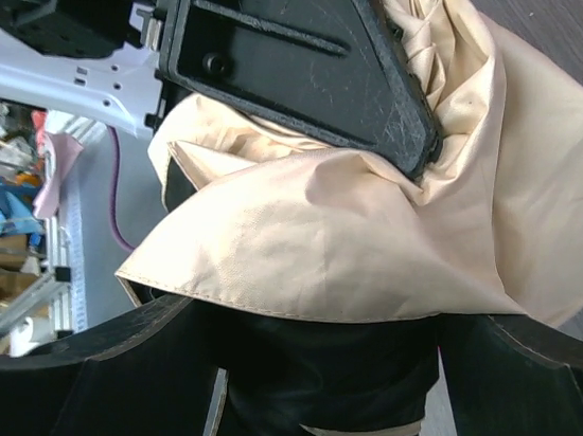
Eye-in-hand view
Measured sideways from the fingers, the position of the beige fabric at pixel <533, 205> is 5.7 centimetres right.
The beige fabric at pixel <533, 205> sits 11.5 centimetres from the camera.
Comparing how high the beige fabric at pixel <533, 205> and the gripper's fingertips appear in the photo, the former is higher.
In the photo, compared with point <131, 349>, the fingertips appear higher.
